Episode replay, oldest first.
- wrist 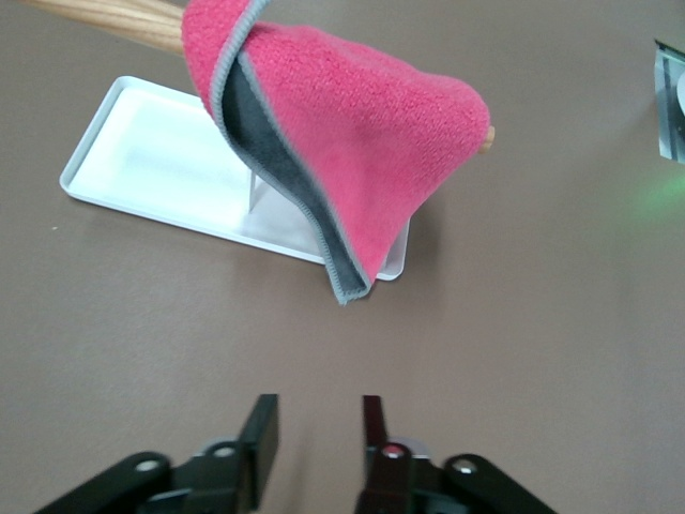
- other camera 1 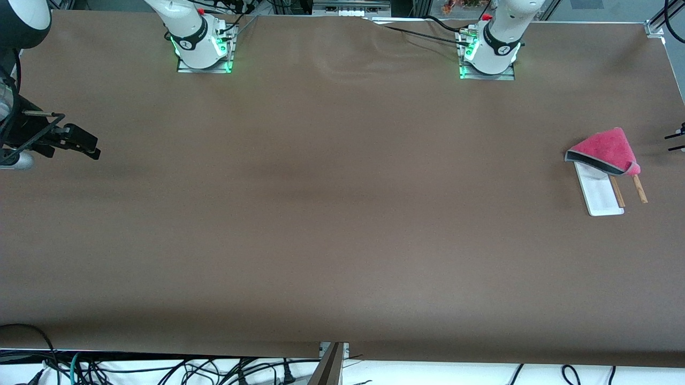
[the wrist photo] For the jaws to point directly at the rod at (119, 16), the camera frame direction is up.
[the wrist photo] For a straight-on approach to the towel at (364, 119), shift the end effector 0.7 in right and 5.0 in up.
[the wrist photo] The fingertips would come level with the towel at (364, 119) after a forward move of 1.7 in.
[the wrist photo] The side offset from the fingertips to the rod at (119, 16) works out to 3.5 in left.
